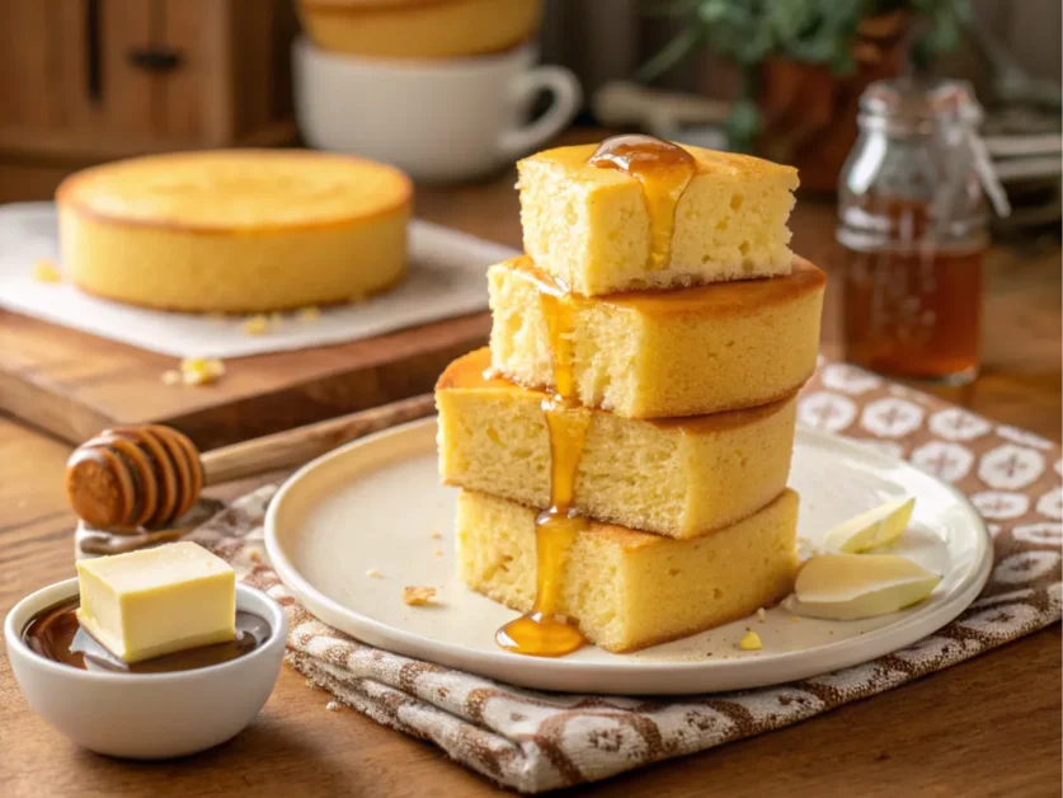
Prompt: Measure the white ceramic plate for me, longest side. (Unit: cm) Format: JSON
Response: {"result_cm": 22.7}

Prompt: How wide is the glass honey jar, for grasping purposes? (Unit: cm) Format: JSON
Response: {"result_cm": 6.0}

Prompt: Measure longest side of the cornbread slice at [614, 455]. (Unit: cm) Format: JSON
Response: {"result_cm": 10.5}

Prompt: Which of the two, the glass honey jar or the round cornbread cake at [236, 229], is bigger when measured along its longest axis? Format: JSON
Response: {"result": "round cornbread cake"}

